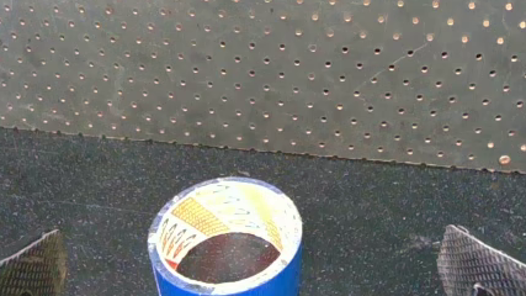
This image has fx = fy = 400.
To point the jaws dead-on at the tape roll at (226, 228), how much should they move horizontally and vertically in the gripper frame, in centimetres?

Move the gripper 2.2 centimetres to the left and 13.6 centimetres down.

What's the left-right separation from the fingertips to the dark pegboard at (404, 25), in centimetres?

11.3 centimetres to the right, approximately.

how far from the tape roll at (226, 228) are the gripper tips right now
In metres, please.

0.195 metres.

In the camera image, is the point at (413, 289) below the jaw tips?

Yes.

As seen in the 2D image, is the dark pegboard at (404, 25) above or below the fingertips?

In the 2D image, the dark pegboard at (404, 25) is above the fingertips.

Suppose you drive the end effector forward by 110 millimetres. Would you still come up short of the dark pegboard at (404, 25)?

Yes

